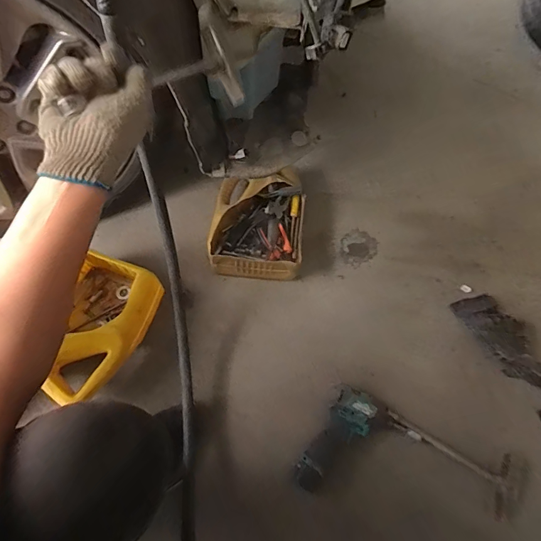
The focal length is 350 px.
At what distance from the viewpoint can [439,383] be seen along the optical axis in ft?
2.48

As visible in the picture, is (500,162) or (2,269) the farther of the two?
(500,162)

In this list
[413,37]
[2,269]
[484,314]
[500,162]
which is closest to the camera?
[2,269]

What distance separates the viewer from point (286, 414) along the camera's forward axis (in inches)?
28.19

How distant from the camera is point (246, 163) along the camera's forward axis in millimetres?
704

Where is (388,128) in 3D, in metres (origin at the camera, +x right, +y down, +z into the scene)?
(0.350, -0.418, 1.045)

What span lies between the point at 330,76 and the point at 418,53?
311mm

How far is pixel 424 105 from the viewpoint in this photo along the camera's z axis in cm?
108.8

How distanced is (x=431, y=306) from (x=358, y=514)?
0.54 metres

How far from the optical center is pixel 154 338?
30.55 inches

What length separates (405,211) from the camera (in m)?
0.93

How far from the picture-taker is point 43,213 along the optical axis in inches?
12.57

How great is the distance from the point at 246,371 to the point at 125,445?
470 millimetres

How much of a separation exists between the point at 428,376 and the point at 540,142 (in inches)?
33.60

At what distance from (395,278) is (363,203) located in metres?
0.22

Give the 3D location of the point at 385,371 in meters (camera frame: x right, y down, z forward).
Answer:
(0.254, 0.223, 0.783)

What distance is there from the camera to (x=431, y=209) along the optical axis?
3.075ft

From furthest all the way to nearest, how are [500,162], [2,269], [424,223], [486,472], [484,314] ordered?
[500,162] > [424,223] > [484,314] > [486,472] > [2,269]

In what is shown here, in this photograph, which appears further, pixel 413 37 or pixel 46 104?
pixel 413 37

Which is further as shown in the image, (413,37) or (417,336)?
(413,37)

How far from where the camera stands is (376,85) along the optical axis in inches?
43.51

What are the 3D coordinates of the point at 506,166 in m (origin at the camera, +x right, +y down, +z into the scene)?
(0.686, -0.303, 1.026)

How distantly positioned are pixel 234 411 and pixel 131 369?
0.24 metres
